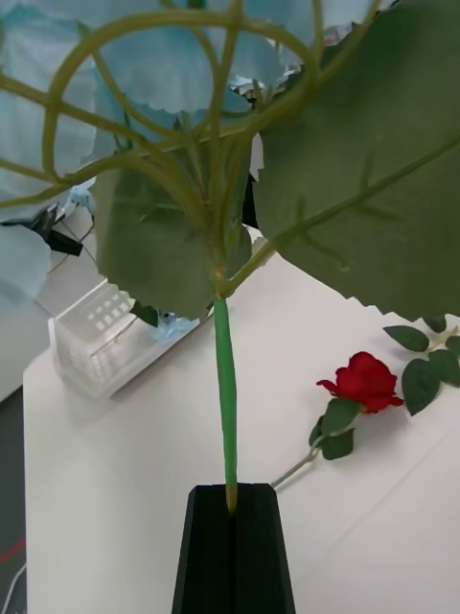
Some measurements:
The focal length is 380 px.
For this photo, is the surface at (x=433, y=342) or the surface at (x=14, y=338) closer to the camera?
The surface at (x=433, y=342) sits closer.
Need depth of the surface at (x=74, y=443) from the camera.
Somewhere near 71.4 centimetres.
In this picture, how far from the camera is the surface at (x=261, y=294)?
Roughly 76.6 centimetres from the viewpoint.
Does the surface at (x=75, y=354) or the surface at (x=84, y=280) sit farther from the camera?
Farther: the surface at (x=84, y=280)
the depth at the surface at (x=273, y=262)?
The depth is 82.8 centimetres.
